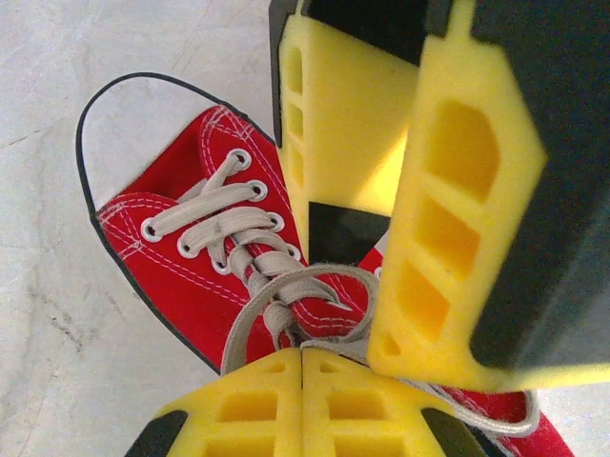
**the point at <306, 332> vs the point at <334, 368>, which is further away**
point at <306, 332>

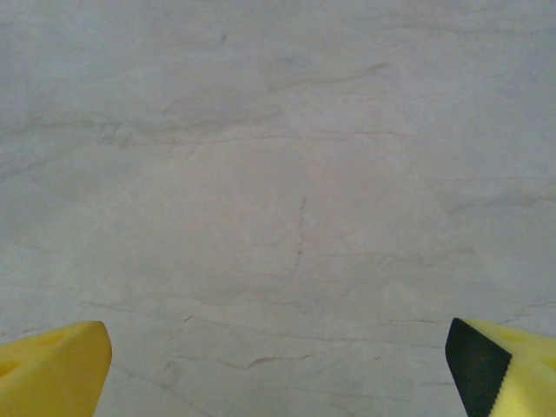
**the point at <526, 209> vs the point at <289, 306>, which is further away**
point at <526, 209>

